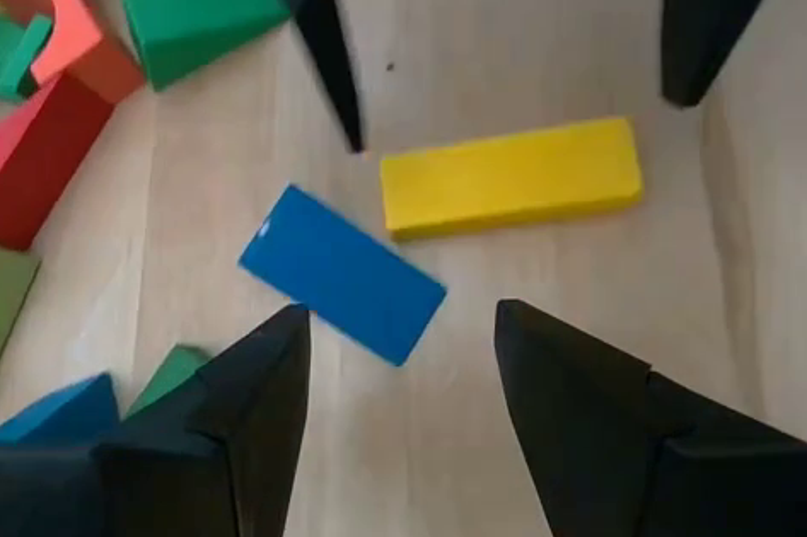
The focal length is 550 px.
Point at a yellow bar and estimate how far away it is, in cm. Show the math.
Location: (551, 174)
Endpoints: (384, 201), (637, 160)
Size in the image = √((637 − 384)² + (201 − 160)²) = 256 px
Real size ≈ 7.5 cm
Depth = focal length × real size ÷ size in the image = 550 × 7.5 ÷ 256 = 16.1 cm
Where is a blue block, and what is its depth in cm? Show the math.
Location: (313, 254)
Endpoints: (265, 224), (424, 329)
Size in the image = √((424 − 265)² + (329 − 224)²) = 191 px
Real size ≈ 5.9 cm
Depth = focal length × real size ÷ size in the image = 550 × 5.9 ÷ 191 = 17.0 cm
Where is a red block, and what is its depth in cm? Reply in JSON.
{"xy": [0, 184], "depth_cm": 18.8}
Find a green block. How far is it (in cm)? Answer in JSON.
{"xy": [198, 12], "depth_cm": 20.1}
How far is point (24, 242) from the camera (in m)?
0.206
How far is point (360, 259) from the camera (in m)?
0.172
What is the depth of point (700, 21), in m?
0.127
